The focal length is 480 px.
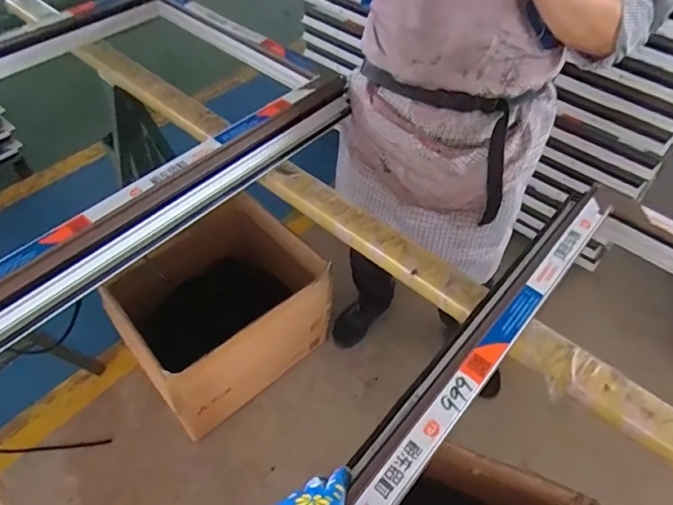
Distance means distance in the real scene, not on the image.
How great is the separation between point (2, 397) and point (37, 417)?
0.397 ft

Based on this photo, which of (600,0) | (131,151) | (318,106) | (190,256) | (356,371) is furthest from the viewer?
(356,371)

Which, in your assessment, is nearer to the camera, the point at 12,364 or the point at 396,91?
the point at 396,91

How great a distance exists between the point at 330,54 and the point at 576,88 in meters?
0.959

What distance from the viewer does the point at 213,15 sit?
0.997m

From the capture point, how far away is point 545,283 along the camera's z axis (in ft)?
2.022

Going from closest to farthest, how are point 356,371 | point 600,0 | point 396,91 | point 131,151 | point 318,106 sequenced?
point 600,0, point 396,91, point 318,106, point 131,151, point 356,371

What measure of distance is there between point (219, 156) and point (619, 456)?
4.377 feet

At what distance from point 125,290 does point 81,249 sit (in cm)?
77.9

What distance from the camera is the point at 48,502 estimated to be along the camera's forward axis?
1.218 metres

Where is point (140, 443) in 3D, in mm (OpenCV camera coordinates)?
(-557, 540, 1342)

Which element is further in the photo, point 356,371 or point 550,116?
point 356,371

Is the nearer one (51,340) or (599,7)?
(599,7)

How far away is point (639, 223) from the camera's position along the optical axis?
715mm

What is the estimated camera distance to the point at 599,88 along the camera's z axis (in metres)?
1.313

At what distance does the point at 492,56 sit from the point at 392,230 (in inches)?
11.12

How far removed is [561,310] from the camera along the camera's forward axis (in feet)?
5.914

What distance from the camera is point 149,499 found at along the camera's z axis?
124.7 centimetres

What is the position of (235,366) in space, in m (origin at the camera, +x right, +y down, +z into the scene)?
(-0.249, 0.280, 1.177)

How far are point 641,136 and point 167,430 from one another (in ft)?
5.060

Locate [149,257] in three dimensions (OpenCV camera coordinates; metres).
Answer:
(-0.531, 0.015, 1.347)

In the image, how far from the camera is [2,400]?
1320 mm

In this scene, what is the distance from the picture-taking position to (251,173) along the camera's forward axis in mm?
821
